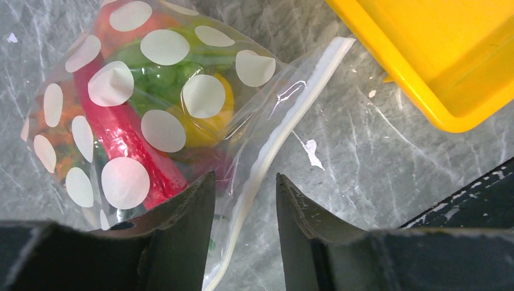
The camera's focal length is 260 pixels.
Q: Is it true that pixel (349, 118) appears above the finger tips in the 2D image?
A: Yes
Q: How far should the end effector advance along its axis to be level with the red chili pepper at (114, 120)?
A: 1.0 inches
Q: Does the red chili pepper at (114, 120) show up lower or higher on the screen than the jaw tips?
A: Higher
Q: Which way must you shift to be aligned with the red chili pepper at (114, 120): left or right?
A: Left
